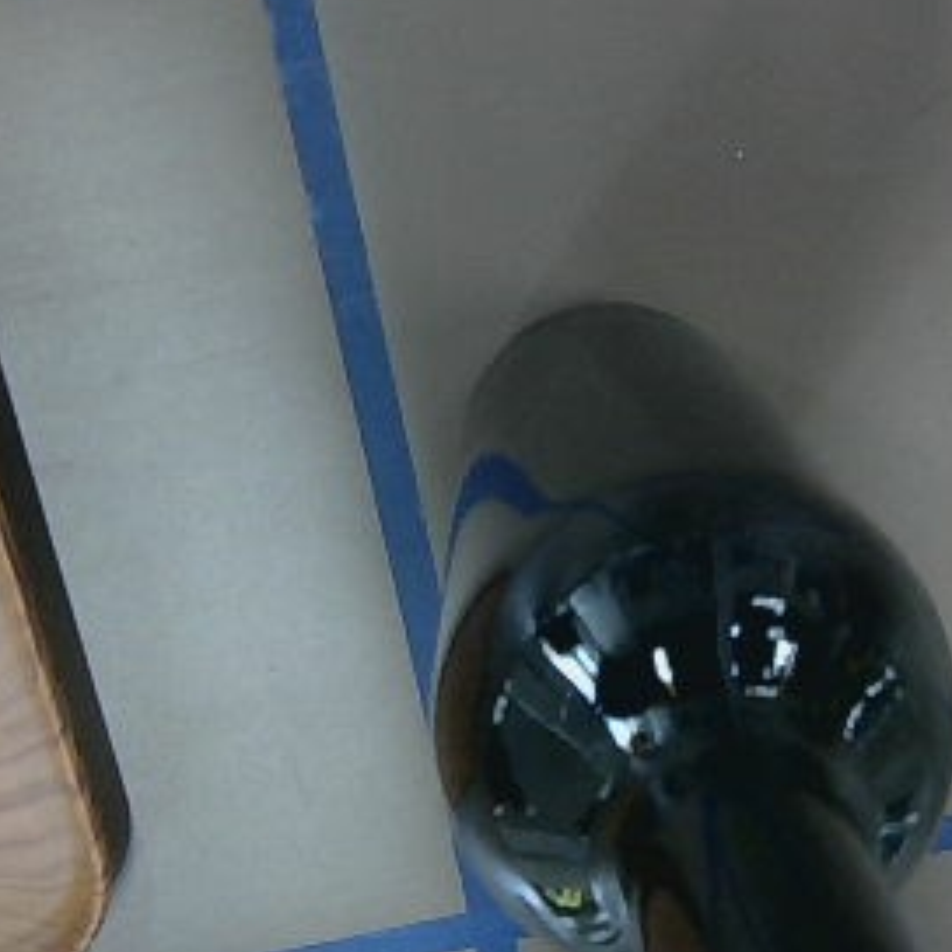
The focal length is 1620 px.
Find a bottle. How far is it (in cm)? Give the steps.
Pixel: (694, 680)
Endpoints: (477, 871), (944, 800)
Apparent span = sqrt((944 - 477)^2 + (871 - 800)^2) = 472 px
Actual span ≈ 6.3 cm
Distance = focal length * actual span / apparent span = 1620 * 6.3 / 472 = 21.6 cm
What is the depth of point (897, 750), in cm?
20.5
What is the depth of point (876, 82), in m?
0.351
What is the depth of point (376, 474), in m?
0.367
